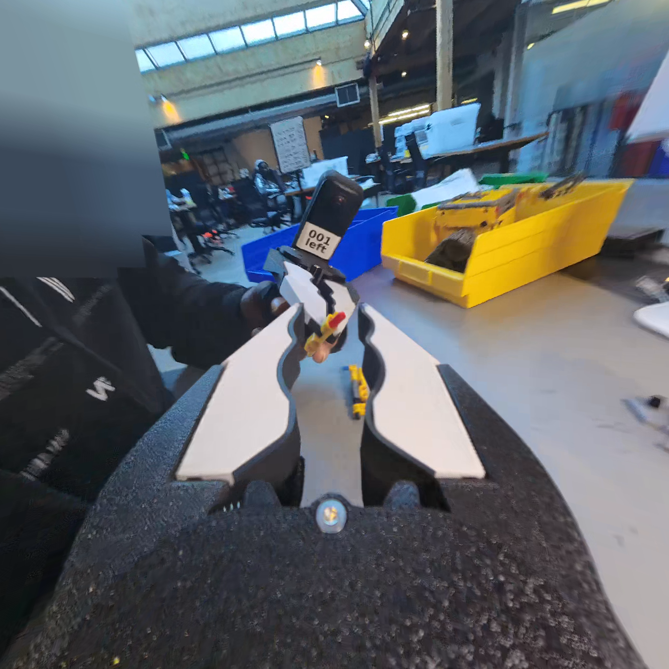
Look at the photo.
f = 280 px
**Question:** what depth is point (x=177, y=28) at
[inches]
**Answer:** Approximately 143.1 inches.

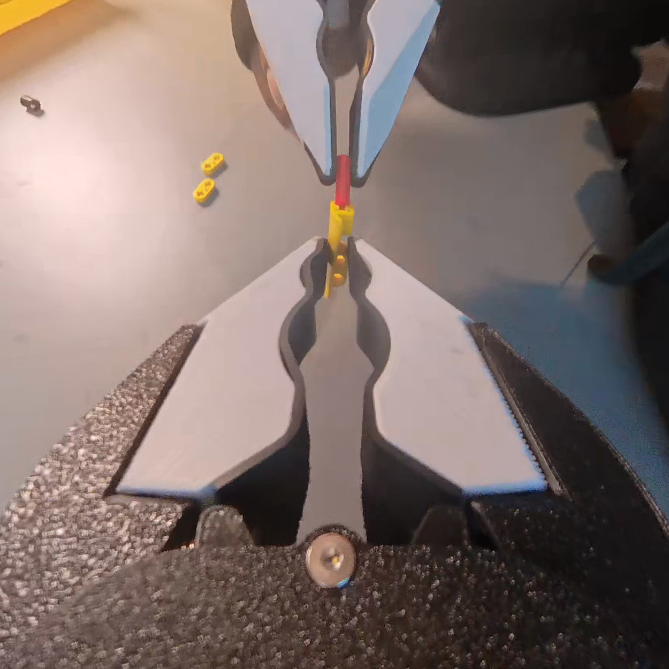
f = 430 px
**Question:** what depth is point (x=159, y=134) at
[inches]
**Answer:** Approximately 10.2 inches.

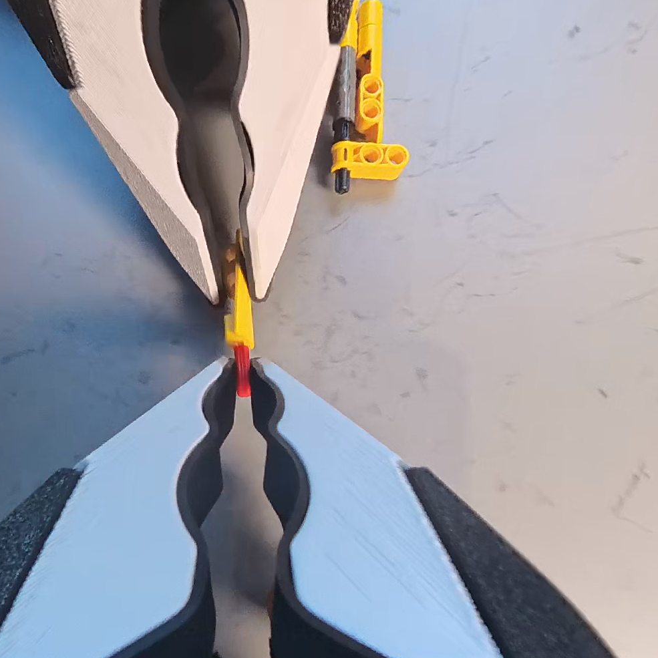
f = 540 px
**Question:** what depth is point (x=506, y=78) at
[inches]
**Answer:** Approximately 8.3 inches.

